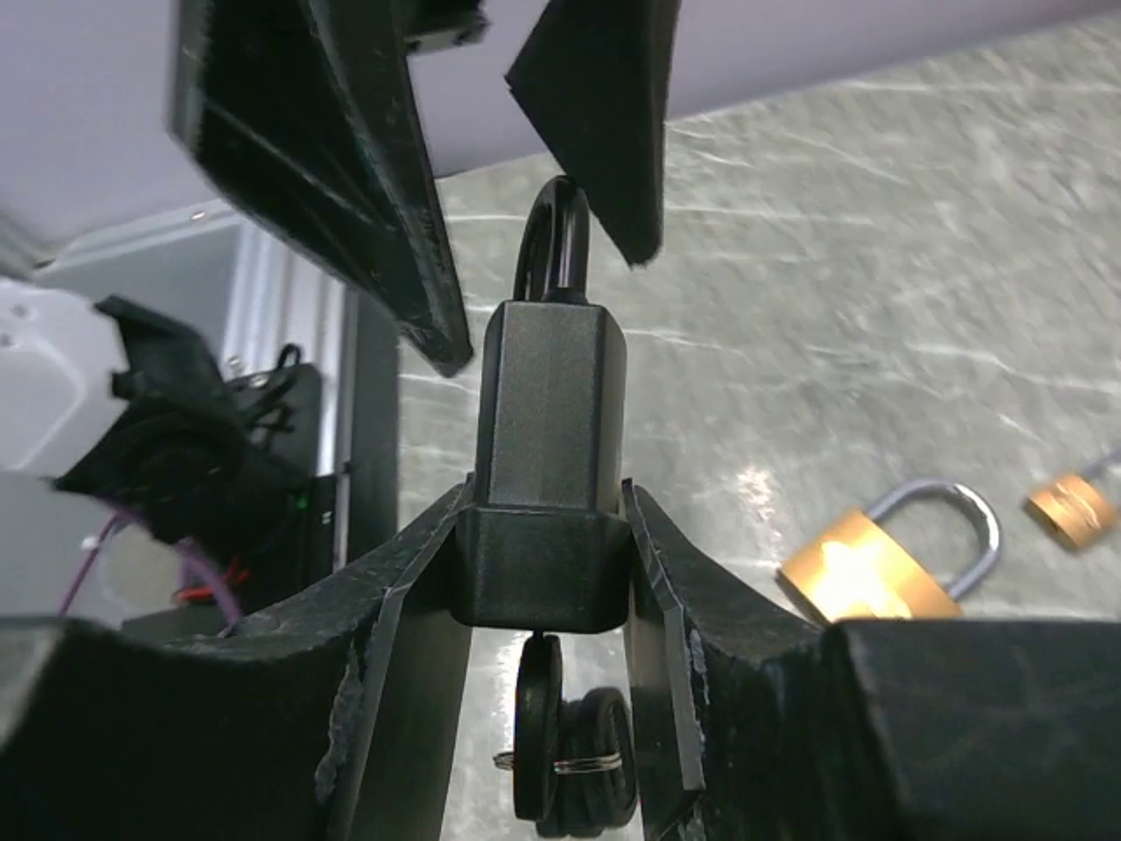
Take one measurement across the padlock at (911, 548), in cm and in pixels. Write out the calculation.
Actual size ≈ 9.3 cm
Opposite edges: (798, 552), (1001, 546)
Size in the image = √((1001 - 798)² + (552 - 546)²) = 203 px
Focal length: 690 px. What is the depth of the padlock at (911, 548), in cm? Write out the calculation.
Depth = focal length × actual size / size in the image = 690 × 9.3 / 203 = 31.6 cm
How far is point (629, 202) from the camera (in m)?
0.214
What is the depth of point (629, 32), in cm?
18.3
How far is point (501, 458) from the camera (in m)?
0.120
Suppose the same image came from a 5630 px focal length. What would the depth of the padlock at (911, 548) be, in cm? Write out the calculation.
Depth = focal length × actual size / size in the image = 5630 × 9.3 / 203 = 257.9 cm
